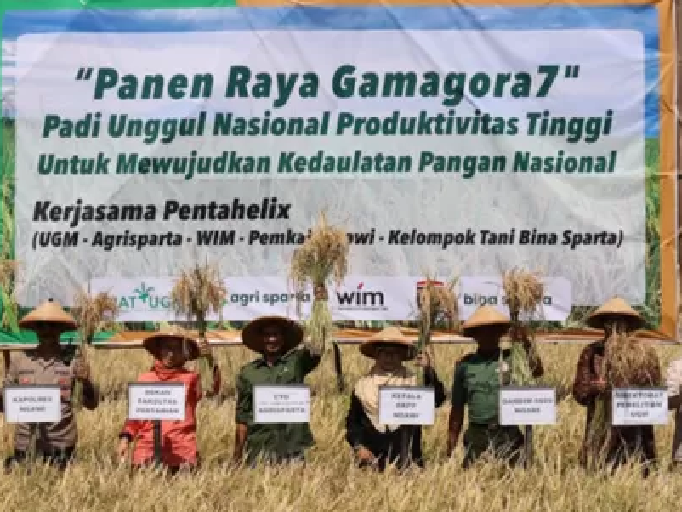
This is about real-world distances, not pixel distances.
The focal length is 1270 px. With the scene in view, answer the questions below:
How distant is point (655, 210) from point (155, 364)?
5.00 meters

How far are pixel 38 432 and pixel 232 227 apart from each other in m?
3.65

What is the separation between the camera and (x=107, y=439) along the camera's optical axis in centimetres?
940

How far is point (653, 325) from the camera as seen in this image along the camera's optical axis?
1096 centimetres

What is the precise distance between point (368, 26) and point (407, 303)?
2472 mm

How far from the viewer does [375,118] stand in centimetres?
1120

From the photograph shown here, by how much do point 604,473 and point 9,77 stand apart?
667 cm

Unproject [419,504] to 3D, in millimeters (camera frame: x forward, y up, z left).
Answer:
(6175, -1221, -384)

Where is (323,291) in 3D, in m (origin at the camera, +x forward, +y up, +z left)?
(8.36, -0.24, 0.11)

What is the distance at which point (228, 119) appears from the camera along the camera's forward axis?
11249 mm

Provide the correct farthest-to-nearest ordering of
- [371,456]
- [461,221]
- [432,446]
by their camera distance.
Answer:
[461,221], [432,446], [371,456]

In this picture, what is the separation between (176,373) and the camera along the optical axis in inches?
312

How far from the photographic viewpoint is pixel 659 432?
391 inches

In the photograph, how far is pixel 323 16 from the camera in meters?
11.2

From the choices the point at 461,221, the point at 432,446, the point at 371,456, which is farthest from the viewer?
the point at 461,221

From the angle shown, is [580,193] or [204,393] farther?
[580,193]

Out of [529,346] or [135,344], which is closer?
[529,346]

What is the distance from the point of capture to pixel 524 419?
722cm

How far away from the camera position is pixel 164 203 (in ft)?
36.8

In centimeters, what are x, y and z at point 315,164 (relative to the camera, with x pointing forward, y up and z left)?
(1120, 81, 22)

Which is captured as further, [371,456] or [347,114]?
[347,114]

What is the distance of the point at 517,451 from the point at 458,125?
4236 millimetres

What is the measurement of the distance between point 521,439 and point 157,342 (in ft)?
7.88
